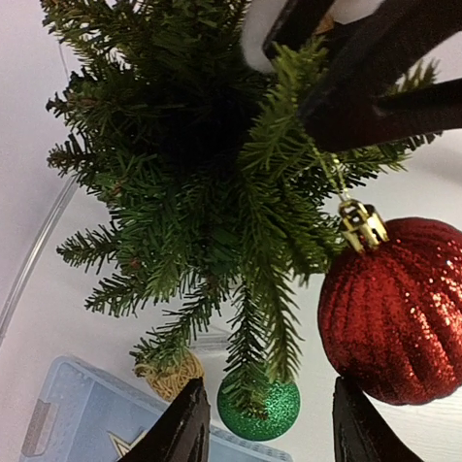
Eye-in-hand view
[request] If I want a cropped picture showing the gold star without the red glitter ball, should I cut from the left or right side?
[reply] right
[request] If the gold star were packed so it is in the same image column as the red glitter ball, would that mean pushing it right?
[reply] yes
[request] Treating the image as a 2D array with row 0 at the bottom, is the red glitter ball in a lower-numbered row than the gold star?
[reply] no
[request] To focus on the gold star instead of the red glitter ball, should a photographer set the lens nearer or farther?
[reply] farther
